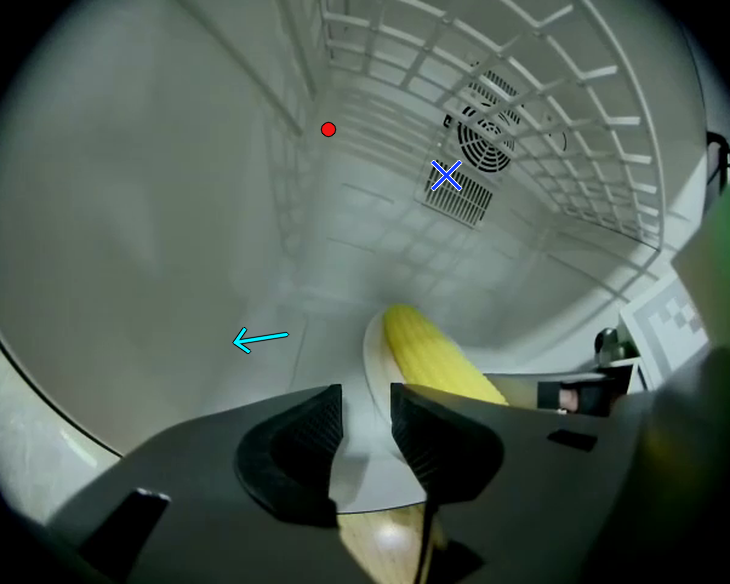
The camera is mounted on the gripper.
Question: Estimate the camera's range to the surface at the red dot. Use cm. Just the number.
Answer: 14.2

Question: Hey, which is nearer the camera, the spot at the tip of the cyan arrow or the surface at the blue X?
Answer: spot at the tip of the cyan arrow

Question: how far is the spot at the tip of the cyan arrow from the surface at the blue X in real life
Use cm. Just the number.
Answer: 25.7

